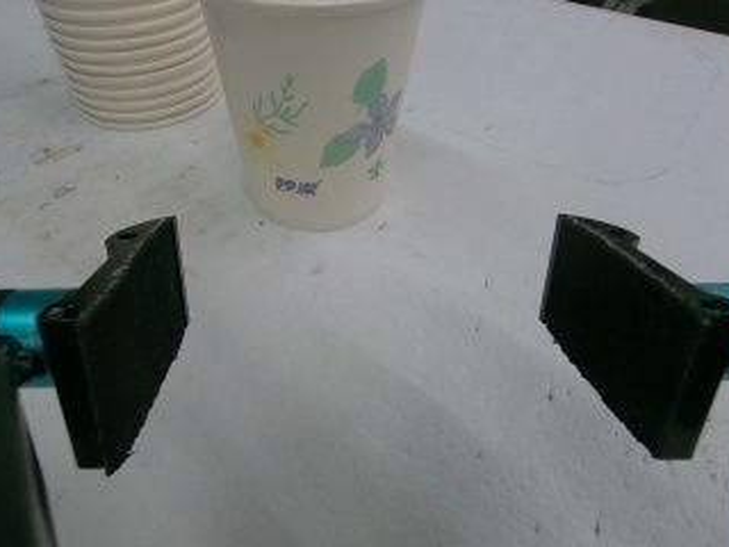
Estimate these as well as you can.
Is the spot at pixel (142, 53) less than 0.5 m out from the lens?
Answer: yes
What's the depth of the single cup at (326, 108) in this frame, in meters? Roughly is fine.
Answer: approximately 0.14 m
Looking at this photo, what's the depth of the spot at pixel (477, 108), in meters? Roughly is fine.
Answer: approximately 0.24 m
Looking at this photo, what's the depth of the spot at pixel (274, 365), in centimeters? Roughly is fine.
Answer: approximately 14 cm
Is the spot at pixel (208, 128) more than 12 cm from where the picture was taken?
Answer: yes
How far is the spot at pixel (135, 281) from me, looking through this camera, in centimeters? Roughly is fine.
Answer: approximately 8 cm
